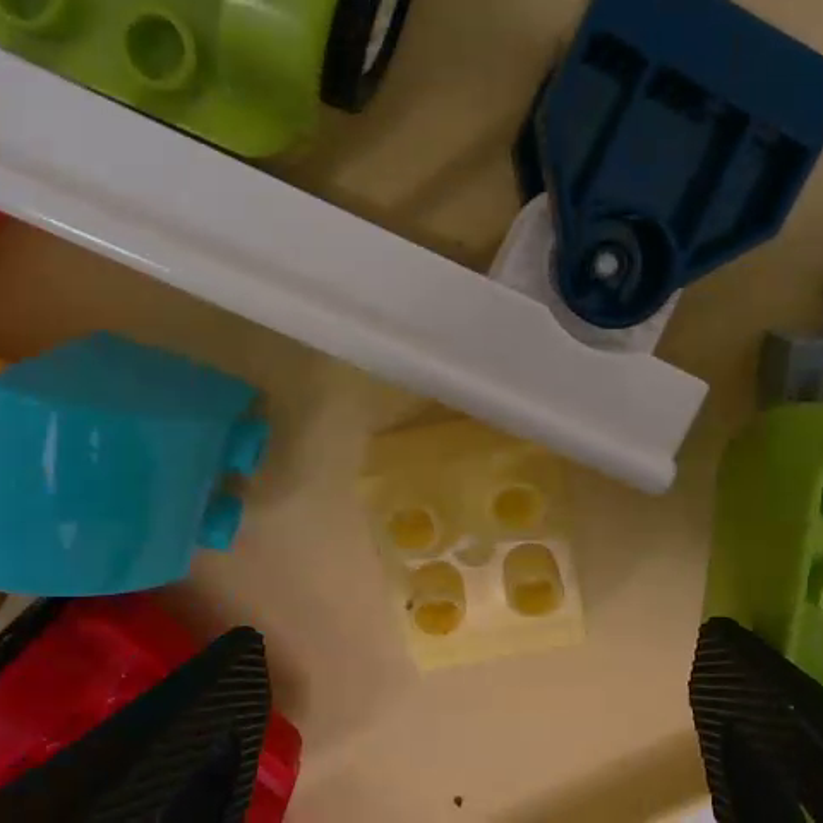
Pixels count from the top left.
Q: Trimming the image from the bottom edge upward, which of the white bar at pixel [309, 309] or the pale yellow block at pixel [474, 539] stays visible longer?
A: the white bar
Q: Scanning the photo from left to right, which object comes up first: the white bar at pixel [309, 309] or the pale yellow block at pixel [474, 539]?
A: the white bar
Q: If the pale yellow block at pixel [474, 539] and the white bar at pixel [309, 309] swapped places, would the pale yellow block at pixel [474, 539] end up farther from the camera than it is now?
A: no
Q: In the OpenGL convention, where the camera looks down the negative z axis, which object has a z value nearer to zero, the pale yellow block at pixel [474, 539] or the white bar at pixel [309, 309]?
A: the white bar
Q: Using the usual image convention with the origin at the top-left corner, which has a greater row index: the white bar at pixel [309, 309] or the pale yellow block at pixel [474, 539]?
A: the pale yellow block
Q: Seen from the reverse side of a transparent slide of this photo, which side of the white bar at pixel [309, 309] is the pale yellow block at pixel [474, 539] on: right or left?
A: left
